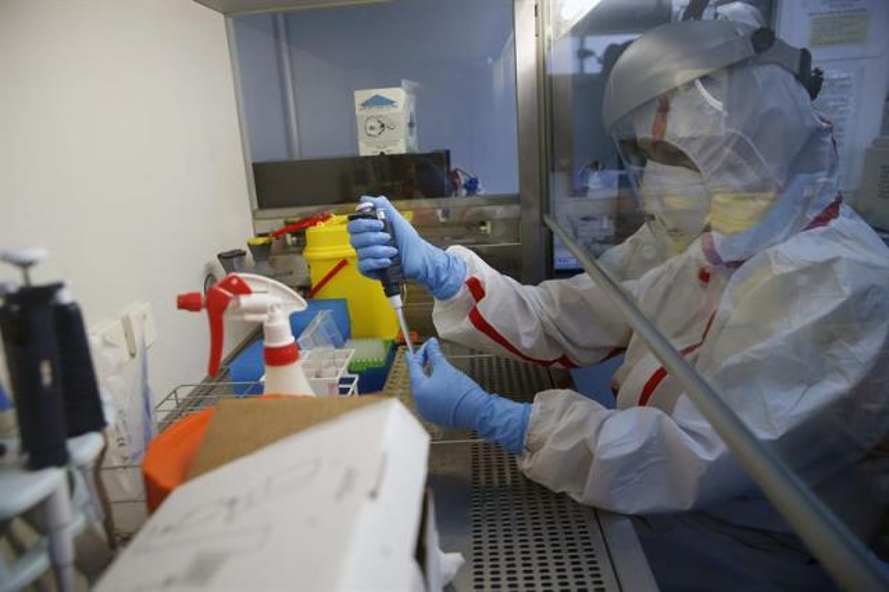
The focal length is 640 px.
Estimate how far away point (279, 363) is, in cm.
62.0
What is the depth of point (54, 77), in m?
0.782
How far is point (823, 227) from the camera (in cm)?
85.2
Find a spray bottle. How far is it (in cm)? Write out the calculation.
Position in the image: (256, 310)
Endpoints: (217, 284), (313, 395)
Size in the image = √((313 - 217)² + (395 - 284)²) = 147 px
Real size ≈ 14.1 cm
Depth = focal length × real size / size in the image = 640 × 14.1 / 147 = 61.4 cm
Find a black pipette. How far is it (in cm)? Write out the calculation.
Position in the image: (392, 271)
Endpoints: (370, 202), (413, 352)
Size in the image = √((413 - 370)² + (352 - 202)²) = 156 px
Real size ≈ 24.7 cm
Depth = focal length × real size / size in the image = 640 × 24.7 / 156 = 101.3 cm
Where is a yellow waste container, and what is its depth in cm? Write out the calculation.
Position in the image: (347, 280)
Endpoints: (313, 227), (385, 338)
Size in the image = √((385 - 313)² + (338 - 227)²) = 132 px
Real size ≈ 24.3 cm
Depth = focal length × real size / size in the image = 640 × 24.3 / 132 = 117.8 cm
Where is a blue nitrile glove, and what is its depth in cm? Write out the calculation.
Position in the image: (466, 400)
Endpoints: (407, 362), (524, 442)
Size in the image = √((524 - 407)² + (442 - 362)²) = 142 px
Real size ≈ 19.5 cm
Depth = focal length × real size / size in the image = 640 × 19.5 / 142 = 87.9 cm
